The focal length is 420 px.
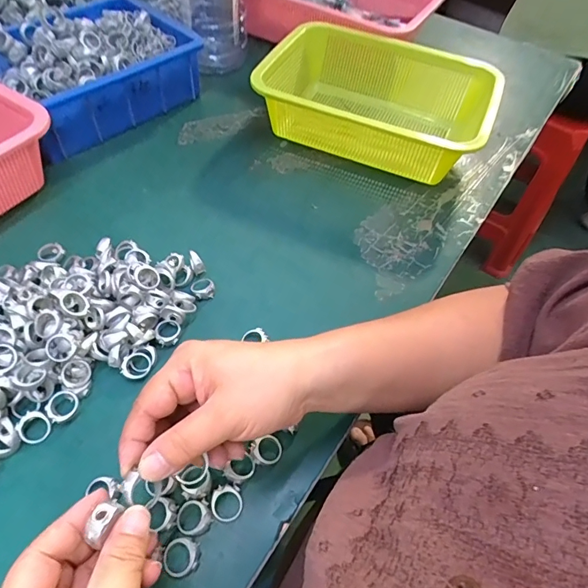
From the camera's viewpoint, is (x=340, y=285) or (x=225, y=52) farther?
(x=225, y=52)

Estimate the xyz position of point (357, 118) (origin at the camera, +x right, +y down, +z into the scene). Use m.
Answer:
(0.065, -0.181, 0.444)

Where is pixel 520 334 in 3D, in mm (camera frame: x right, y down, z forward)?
(155, 28, 291)

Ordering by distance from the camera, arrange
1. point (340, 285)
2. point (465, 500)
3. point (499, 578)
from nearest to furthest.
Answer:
point (499, 578), point (465, 500), point (340, 285)

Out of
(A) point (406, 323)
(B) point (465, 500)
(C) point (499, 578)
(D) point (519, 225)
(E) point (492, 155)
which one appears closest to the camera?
(C) point (499, 578)

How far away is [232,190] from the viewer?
18.77 inches

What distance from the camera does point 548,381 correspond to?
0.654 ft

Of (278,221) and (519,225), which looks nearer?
(278,221)

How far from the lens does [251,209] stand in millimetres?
465

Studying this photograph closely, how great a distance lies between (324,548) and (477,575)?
8.0 centimetres

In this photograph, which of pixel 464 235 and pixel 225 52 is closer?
pixel 464 235

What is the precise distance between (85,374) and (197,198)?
22.9 cm

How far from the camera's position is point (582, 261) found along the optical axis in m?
0.288

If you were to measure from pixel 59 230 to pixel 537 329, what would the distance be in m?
0.426

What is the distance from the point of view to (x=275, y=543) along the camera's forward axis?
274 millimetres

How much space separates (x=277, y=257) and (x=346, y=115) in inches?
6.50

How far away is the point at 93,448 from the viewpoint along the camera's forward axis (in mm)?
301

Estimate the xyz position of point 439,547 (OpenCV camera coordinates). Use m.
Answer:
(0.060, 0.105, 0.172)

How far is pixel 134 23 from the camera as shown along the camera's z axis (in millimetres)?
525

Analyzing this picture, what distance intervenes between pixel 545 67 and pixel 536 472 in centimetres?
78.8

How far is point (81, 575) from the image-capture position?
20.8cm

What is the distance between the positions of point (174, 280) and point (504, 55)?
0.648 m

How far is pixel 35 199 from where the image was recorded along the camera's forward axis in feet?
1.464
